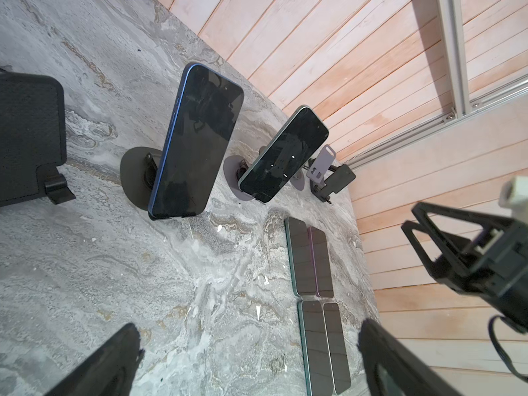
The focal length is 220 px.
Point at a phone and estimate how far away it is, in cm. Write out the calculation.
Position in the image: (209, 100)
Edge pixels: (178, 216), (216, 73)
Span in the image = √((216 − 178)² + (216 − 73)²) = 148 px
True span ≈ 14.1 cm
Distance = focal length × true span / span in the image = 220 × 14.1 / 148 = 21.0 cm
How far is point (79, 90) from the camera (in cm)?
24.6
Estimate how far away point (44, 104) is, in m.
0.147
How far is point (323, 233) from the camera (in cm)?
54.2
